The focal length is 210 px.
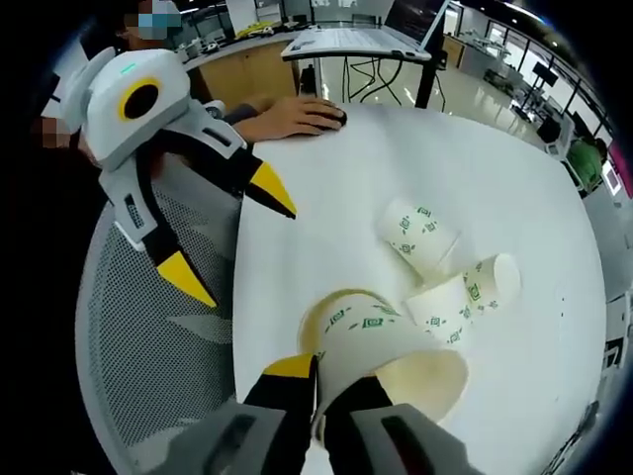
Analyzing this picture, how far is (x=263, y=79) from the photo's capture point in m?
1.153

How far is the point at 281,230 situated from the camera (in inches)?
10.49

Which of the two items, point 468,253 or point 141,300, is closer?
point 141,300

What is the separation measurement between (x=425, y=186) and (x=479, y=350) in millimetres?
254

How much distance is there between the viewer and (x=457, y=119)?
34.9cm

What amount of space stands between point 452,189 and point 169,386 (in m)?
0.506

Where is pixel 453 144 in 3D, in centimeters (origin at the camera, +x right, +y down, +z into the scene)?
(27.6, -21.9, 31.3)

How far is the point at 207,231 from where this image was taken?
0.249 m

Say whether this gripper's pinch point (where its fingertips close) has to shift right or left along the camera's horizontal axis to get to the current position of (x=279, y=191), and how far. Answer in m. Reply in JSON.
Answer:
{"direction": "left", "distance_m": 0.040}

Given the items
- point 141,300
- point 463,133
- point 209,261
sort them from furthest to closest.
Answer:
point 463,133 > point 209,261 > point 141,300

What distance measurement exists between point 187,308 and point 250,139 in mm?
301

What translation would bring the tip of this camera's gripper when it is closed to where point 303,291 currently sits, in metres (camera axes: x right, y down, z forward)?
(-0.028, -0.010, 0.110)

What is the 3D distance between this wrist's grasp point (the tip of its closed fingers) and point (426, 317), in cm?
10.7

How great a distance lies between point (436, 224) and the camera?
189 mm

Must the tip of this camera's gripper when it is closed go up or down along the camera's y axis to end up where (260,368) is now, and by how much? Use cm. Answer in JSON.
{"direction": "down", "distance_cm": 8.0}

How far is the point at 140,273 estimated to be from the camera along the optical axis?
0.169 meters

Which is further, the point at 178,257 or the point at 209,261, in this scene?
the point at 209,261

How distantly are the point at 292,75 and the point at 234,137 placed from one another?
1.688m

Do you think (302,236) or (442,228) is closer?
(442,228)

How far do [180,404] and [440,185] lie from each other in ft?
1.674

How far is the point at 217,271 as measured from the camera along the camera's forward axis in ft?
0.861

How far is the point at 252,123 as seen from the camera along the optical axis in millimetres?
315

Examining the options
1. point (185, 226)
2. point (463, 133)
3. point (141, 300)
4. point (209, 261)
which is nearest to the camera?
point (141, 300)

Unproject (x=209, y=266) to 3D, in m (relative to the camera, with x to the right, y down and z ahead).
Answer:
(-0.146, 0.019, 0.253)

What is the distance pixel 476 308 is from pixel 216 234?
1.112 feet

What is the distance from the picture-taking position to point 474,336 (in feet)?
0.653

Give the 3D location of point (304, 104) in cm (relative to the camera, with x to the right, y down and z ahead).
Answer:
(-2.3, -25.8, 29.4)
